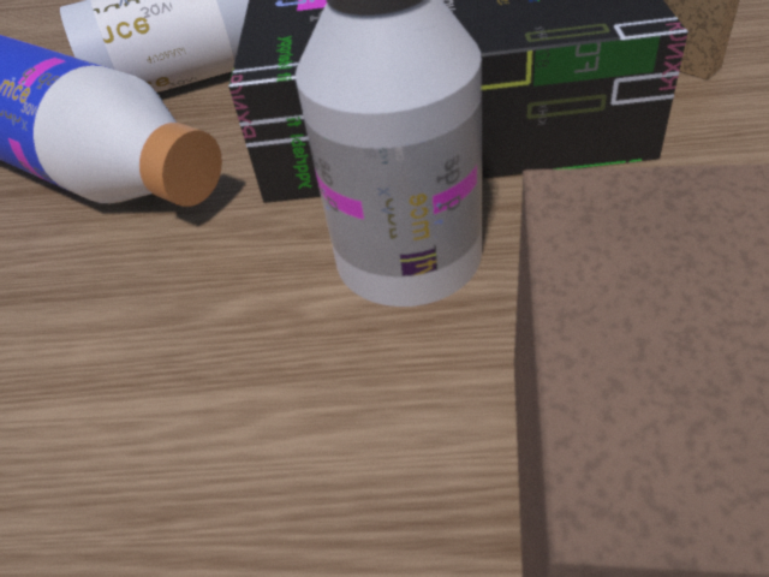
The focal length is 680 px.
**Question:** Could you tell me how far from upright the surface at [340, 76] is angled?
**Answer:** 33°

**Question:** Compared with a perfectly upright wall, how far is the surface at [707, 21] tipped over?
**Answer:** 0°

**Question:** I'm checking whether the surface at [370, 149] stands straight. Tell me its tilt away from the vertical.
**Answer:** 2°

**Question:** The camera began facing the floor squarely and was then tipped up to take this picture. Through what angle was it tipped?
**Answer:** 44°

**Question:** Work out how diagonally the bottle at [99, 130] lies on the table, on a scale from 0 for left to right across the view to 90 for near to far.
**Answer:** 34°

